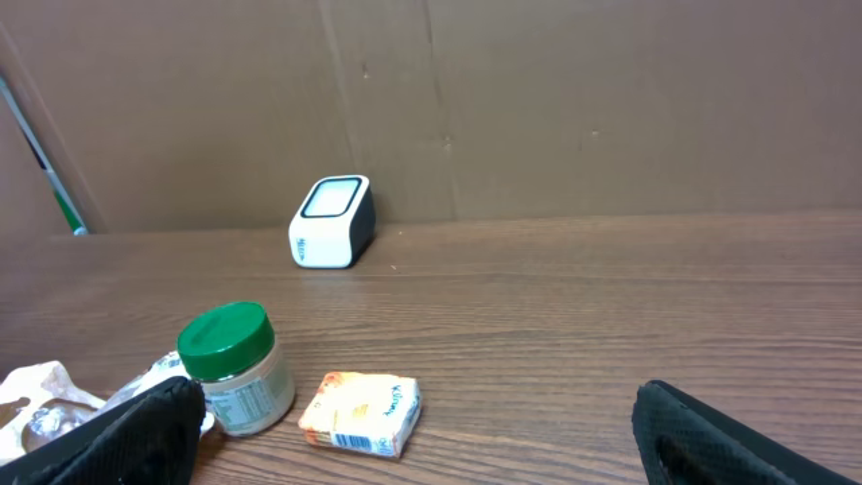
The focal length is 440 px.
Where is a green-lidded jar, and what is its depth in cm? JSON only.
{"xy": [229, 349], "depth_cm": 30.4}
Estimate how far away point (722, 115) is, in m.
0.505
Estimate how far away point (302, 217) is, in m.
0.581
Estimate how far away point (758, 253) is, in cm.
45.6
